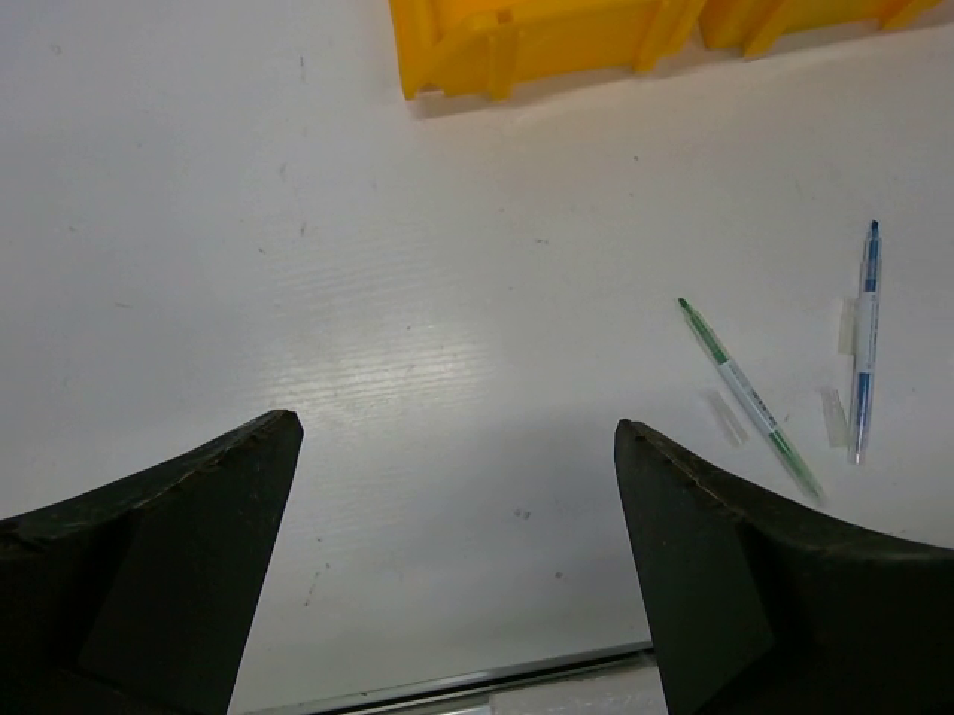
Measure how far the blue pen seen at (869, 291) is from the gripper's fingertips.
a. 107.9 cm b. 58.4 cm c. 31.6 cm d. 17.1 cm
c. 31.6 cm

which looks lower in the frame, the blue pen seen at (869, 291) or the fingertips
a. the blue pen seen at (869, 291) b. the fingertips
b. the fingertips

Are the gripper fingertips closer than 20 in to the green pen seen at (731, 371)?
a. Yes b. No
a. Yes

